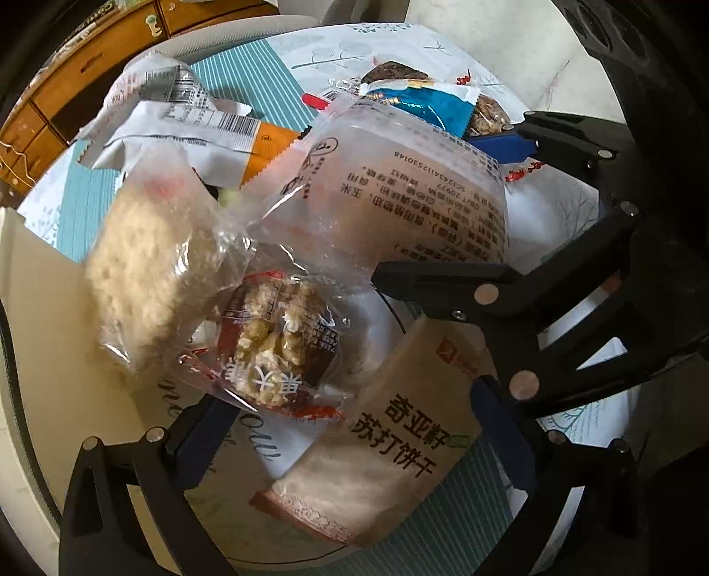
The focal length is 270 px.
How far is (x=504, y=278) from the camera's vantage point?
0.241ft

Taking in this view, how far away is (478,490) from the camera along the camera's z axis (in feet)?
0.41

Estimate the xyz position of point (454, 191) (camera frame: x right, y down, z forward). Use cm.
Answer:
(4.4, -4.7, 10.6)

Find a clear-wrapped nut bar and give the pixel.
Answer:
(275, 355)

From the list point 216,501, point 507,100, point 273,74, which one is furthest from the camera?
point 507,100

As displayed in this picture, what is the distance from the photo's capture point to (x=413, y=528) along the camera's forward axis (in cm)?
11.8

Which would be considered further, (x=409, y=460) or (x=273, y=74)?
(x=273, y=74)

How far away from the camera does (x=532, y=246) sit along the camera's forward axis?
0.528ft

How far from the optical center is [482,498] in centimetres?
12.5

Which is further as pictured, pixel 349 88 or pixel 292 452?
pixel 349 88

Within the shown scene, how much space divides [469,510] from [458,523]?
0.037ft

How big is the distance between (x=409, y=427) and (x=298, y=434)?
54 millimetres

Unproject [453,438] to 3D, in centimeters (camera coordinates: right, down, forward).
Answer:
(4.8, 6.5, 11.2)

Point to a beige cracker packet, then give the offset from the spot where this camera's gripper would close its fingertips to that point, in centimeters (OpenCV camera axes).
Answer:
(390, 443), offset (1.7, 2.9, -2.0)

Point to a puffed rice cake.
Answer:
[142,275]

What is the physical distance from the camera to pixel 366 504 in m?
0.11

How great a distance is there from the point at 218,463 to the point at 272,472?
0.03 metres

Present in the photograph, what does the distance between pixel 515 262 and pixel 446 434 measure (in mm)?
117

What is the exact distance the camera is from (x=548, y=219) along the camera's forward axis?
16.9 centimetres

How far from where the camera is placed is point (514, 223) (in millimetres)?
162
